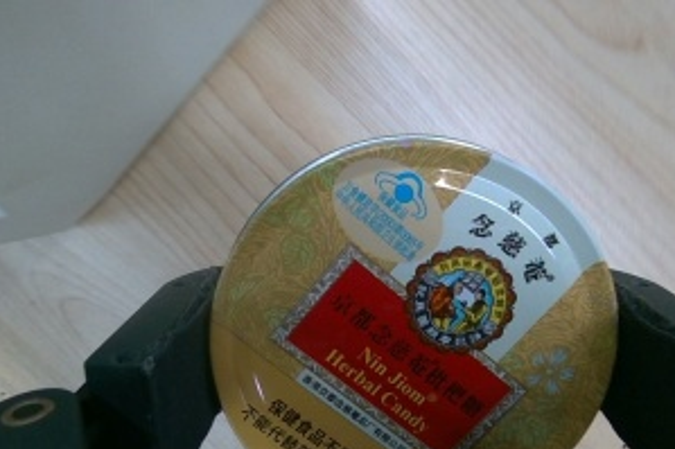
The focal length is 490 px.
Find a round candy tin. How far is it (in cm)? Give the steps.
Location: (416, 321)
Endpoints: (236, 244), (589, 420)
Size in the image = √((589 − 236)² + (420 − 244)²) = 394 px
Physical size ≈ 6.4 cm
Distance from the camera = focal length × physical size / size in the image = 490 × 6.4 / 394 = 8.0 cm
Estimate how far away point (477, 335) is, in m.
0.08
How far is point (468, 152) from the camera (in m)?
0.07
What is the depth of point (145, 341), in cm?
6.9
